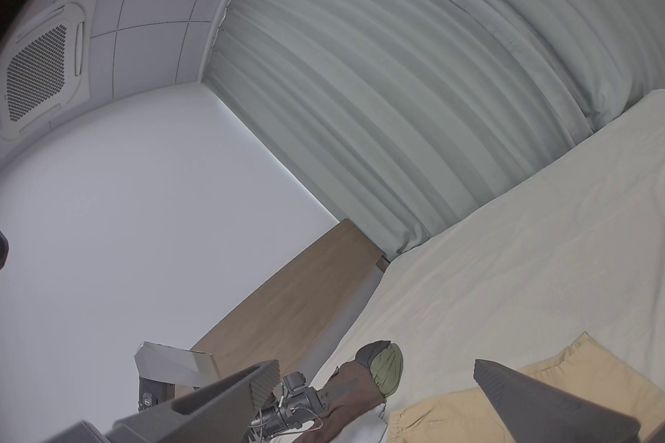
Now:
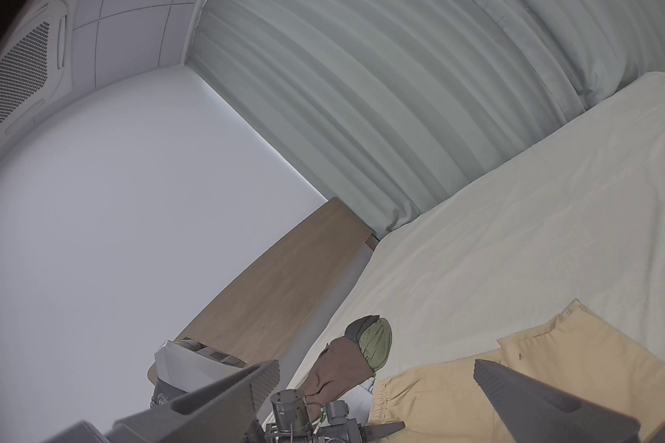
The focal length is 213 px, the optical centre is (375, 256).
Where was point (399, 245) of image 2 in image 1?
[410, 268]
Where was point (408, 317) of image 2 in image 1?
[420, 344]
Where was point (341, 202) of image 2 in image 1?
[353, 224]
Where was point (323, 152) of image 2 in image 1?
[336, 174]
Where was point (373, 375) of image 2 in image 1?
[384, 401]
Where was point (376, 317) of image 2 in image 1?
[387, 343]
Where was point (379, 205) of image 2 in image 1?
[390, 228]
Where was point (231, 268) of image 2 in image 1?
[242, 287]
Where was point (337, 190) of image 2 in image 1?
[348, 211]
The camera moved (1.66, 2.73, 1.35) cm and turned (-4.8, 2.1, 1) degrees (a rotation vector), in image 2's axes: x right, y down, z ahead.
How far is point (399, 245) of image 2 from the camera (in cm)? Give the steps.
Match in image 1: (410, 268)
Lens distortion: small
With the camera's turn undone = (410, 268) rotated by (4.8, -2.1, -1) degrees = (402, 250)
Parallax in y = 250 - 245 = 5 px, too small to triangulate
Estimated depth ≈ 116.7 cm
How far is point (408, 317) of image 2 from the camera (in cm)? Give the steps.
Match in image 1: (420, 344)
Lens distortion: small
With the camera's turn undone = (420, 344) rotated by (4.8, -2.1, -1) degrees = (412, 323)
Parallax in y = 323 - 317 = 6 px, too small to triangulate
Estimated depth ≈ 59.8 cm
